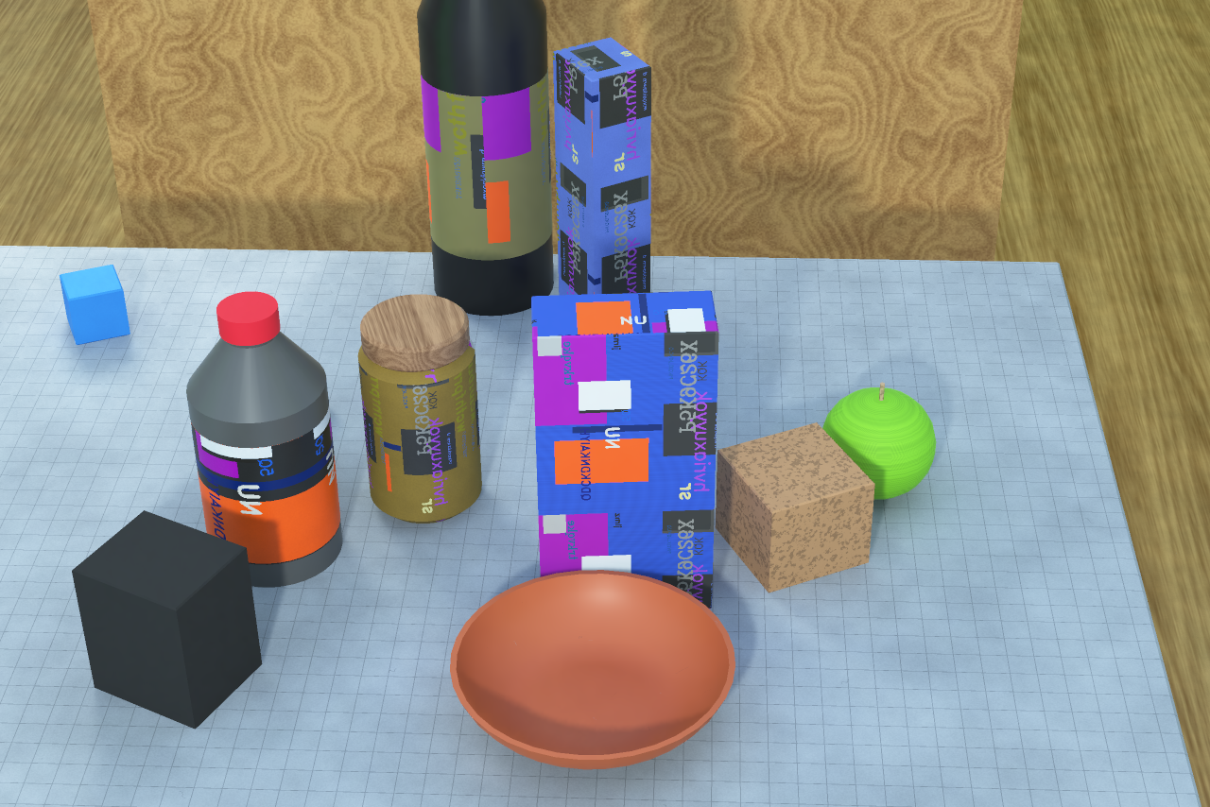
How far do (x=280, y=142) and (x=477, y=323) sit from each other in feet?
1.522

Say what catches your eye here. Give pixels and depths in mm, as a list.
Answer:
- jar [420,408]: 1075 mm
- bottle [266,445]: 1031 mm

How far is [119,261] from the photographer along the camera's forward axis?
1.358m

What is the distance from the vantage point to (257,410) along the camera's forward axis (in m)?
1.023

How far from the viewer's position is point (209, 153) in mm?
1694

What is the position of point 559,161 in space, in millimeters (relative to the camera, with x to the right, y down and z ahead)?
(-26, -140, 1208)

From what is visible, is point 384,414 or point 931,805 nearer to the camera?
point 931,805

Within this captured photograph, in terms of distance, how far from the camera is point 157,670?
3.225 feet

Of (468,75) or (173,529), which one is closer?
(173,529)

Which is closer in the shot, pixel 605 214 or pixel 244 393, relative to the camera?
pixel 244 393

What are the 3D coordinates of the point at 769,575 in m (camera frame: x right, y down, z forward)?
(0.084, 0.087, 1.066)

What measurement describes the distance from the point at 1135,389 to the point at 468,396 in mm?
1505

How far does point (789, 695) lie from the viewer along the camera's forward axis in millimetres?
1010

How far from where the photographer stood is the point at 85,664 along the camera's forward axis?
1032 millimetres

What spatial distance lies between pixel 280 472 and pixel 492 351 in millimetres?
251

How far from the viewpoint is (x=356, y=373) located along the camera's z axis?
1.246 metres

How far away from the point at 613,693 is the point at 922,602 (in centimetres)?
17.3

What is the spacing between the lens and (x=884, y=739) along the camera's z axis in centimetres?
98.4
